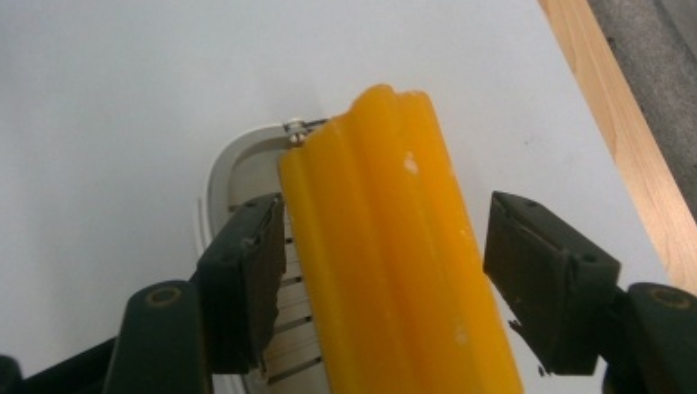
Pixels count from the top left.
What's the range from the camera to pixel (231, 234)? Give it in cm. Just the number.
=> 8.1
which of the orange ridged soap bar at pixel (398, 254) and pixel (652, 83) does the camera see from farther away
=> pixel (652, 83)
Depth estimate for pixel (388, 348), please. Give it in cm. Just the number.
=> 12.2
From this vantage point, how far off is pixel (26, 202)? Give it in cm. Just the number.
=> 18.0
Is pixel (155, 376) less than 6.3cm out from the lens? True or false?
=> True
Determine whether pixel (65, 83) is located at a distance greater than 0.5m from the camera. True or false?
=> False
